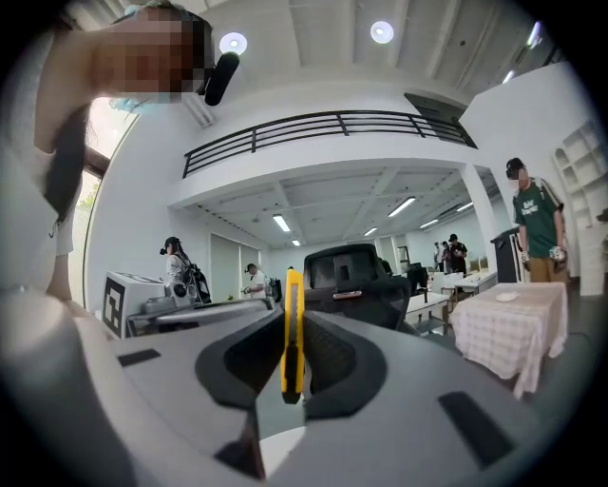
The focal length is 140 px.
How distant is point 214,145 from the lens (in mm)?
2259

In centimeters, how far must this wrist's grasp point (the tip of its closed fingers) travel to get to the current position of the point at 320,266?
43.5

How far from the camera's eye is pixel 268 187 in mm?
2396

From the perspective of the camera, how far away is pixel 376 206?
350.9 centimetres

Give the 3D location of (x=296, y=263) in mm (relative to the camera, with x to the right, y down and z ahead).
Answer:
(-48, 677, 4820)

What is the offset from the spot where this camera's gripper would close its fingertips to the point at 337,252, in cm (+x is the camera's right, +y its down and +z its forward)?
(14.5, -2.3, 38.4)

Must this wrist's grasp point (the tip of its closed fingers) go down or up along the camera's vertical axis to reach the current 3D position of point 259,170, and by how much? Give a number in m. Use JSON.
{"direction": "up", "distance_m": 1.031}

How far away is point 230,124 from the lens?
7.721 feet

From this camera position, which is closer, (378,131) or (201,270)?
(378,131)

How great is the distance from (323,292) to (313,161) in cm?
171.6

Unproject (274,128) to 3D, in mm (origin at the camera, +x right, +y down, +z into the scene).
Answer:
(-422, -2013, 2111)

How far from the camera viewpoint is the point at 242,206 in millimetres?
2969

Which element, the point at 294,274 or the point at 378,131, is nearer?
the point at 294,274

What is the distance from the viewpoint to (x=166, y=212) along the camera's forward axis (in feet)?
6.323

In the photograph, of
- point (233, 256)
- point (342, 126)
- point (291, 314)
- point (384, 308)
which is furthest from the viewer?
point (233, 256)

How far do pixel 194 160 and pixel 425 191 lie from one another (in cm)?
525.5

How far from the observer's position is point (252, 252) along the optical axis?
4917 mm

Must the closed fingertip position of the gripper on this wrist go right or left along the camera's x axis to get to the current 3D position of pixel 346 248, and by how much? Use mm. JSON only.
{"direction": "right", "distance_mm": 174}

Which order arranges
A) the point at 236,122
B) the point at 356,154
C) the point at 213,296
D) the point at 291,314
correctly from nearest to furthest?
the point at 291,314 → the point at 356,154 → the point at 236,122 → the point at 213,296

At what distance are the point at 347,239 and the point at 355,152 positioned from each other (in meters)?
3.404

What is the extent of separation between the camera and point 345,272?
0.448 meters

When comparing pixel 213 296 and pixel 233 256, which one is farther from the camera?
pixel 233 256

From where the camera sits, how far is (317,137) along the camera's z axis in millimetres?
1967

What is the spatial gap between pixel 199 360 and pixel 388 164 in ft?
7.796

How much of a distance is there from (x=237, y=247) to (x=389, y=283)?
4.443m

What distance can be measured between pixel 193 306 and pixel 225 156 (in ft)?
9.218

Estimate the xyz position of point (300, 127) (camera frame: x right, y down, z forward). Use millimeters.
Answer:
(41, -1951, 2039)
